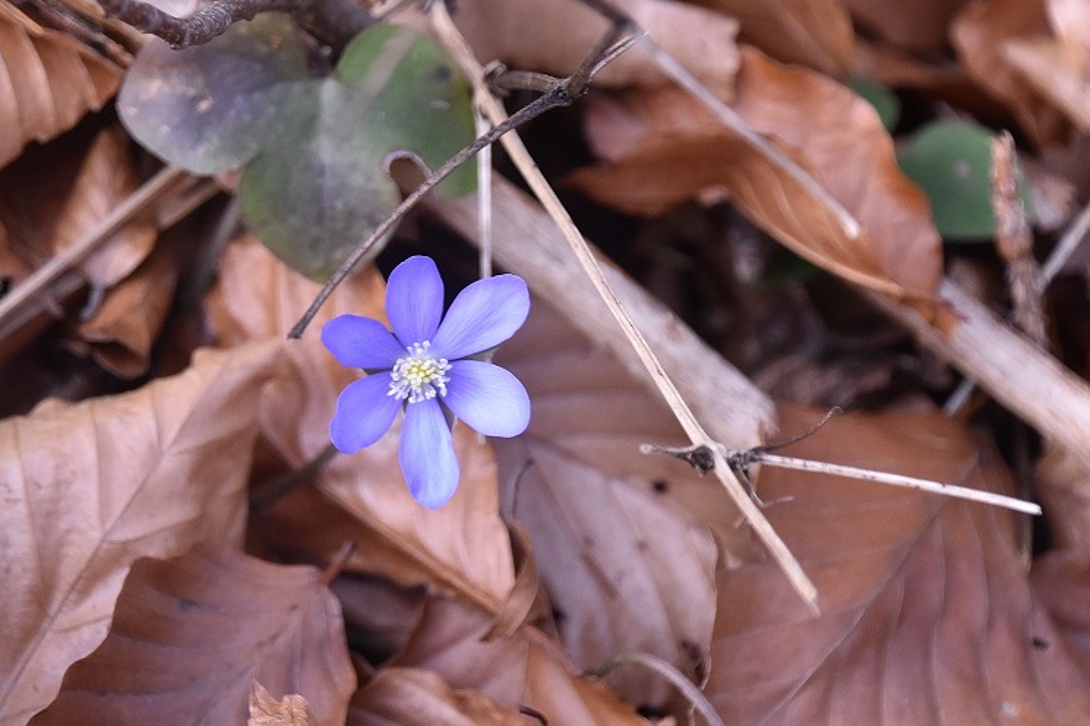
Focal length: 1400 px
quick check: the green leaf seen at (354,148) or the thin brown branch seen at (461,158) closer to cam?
the thin brown branch
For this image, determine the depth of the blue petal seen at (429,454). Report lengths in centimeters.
16.8 cm
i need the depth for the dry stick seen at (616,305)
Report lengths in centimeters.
16.8 cm
